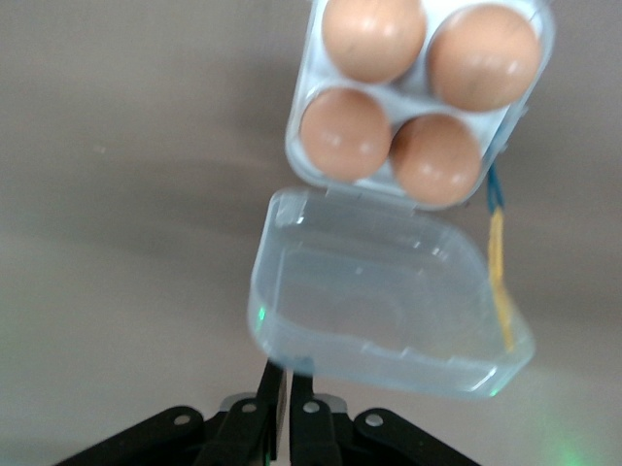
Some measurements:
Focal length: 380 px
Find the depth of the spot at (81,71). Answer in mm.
196 mm
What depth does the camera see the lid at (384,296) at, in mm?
253 mm
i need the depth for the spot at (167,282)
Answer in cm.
28.4 cm
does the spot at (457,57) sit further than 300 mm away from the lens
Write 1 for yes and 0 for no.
0
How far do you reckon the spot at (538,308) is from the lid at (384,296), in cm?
13.5 cm
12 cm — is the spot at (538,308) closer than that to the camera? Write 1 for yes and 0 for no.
0
